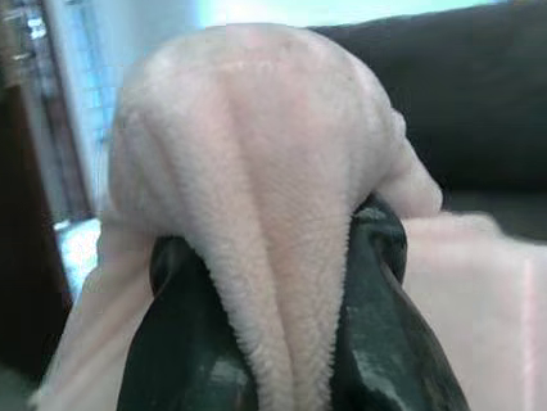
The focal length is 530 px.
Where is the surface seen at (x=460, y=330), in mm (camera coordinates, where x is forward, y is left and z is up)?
(104, -35, -24)

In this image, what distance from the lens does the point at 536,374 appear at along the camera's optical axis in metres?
0.10

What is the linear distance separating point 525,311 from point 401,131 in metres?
0.04

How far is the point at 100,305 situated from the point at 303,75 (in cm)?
7.5

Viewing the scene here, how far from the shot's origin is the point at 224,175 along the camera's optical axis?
6.5cm

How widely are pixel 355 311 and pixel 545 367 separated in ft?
0.21

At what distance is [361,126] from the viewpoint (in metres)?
0.08

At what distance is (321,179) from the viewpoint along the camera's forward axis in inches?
2.65

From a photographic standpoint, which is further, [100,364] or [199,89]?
[100,364]

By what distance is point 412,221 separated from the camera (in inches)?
4.61

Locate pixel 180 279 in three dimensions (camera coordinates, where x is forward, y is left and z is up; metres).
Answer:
(0.066, 0.012, -0.009)

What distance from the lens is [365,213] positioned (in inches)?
3.25

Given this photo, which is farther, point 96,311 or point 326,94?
point 96,311

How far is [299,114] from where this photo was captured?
70 mm

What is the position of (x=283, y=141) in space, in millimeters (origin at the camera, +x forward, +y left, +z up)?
(68, -1, 8)

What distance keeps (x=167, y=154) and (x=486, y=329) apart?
74 mm

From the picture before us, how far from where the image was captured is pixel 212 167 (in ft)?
0.21

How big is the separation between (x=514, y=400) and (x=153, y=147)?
78 millimetres

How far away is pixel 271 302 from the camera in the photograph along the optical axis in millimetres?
61

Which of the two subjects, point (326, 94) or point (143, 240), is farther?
point (143, 240)
